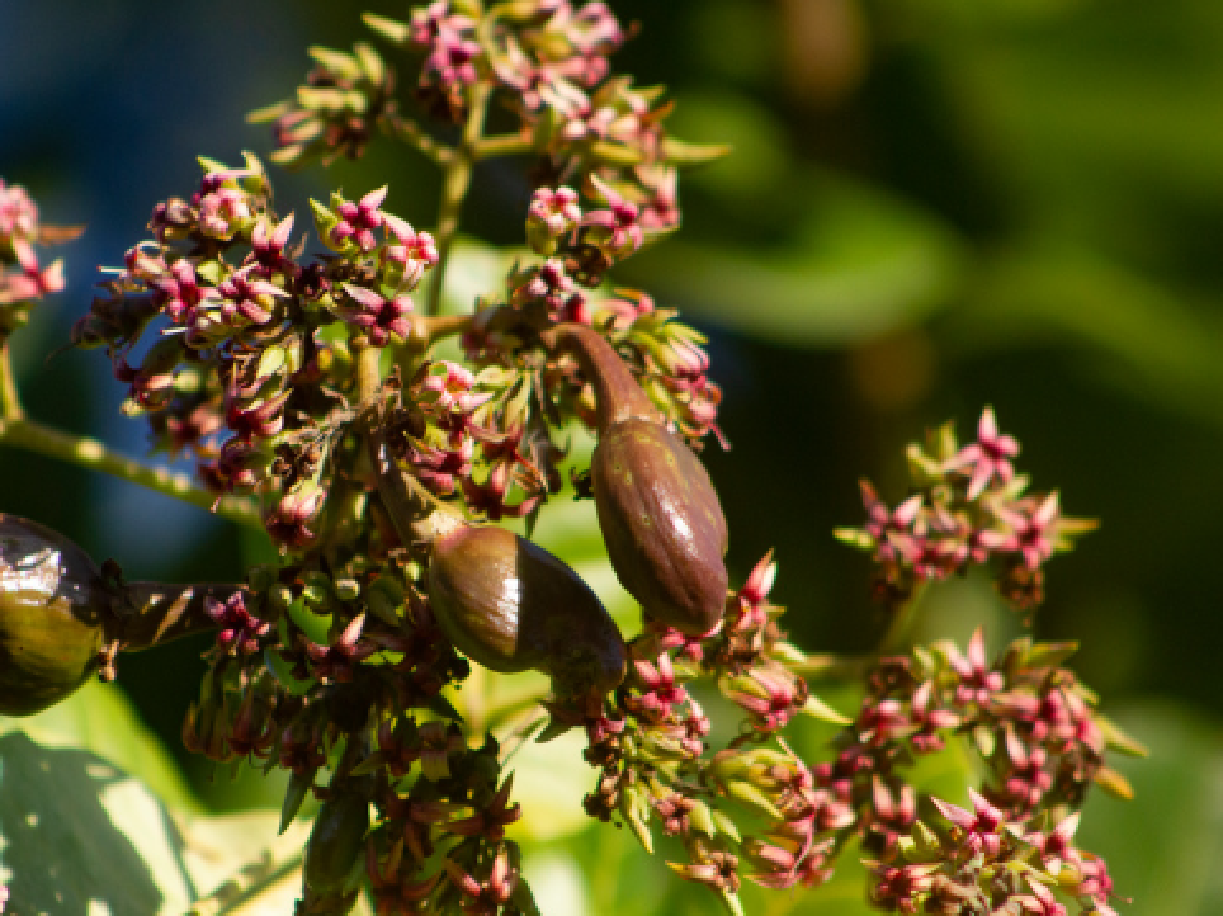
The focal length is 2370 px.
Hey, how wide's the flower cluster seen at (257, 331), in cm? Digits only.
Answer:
4.1
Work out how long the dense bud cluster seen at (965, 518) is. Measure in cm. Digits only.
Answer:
3.5
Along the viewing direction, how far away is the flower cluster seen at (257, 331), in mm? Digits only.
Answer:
293
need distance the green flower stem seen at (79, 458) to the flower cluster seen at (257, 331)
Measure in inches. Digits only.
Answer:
2.2
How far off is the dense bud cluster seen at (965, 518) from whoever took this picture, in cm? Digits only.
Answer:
33.3
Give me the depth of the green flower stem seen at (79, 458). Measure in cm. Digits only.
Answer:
33.8
